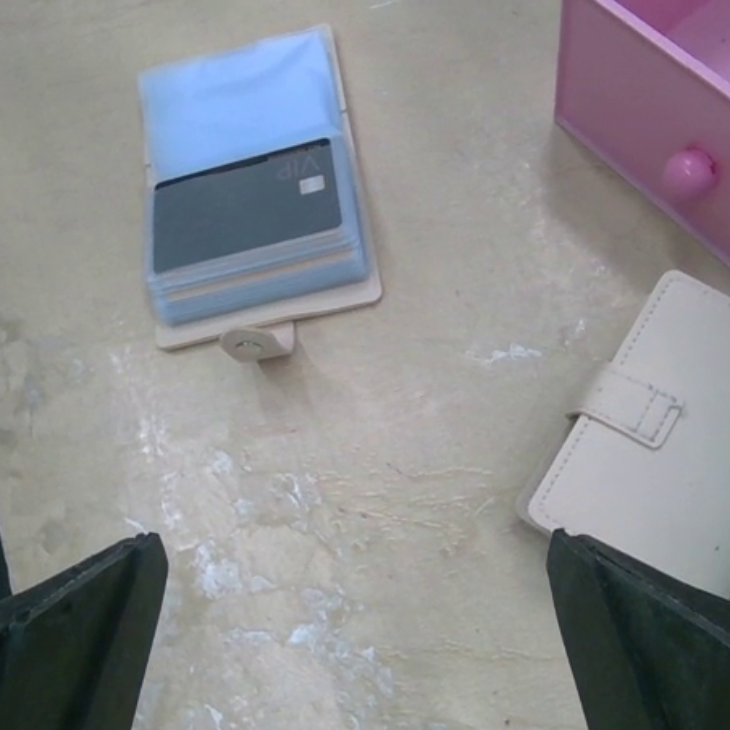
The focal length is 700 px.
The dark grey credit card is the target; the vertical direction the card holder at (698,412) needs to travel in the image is up.
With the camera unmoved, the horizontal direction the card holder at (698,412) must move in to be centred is left.
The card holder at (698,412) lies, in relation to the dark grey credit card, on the right side of it in the image.
